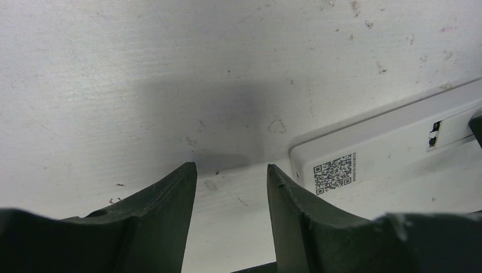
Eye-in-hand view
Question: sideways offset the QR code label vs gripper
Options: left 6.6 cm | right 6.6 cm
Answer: right 6.6 cm

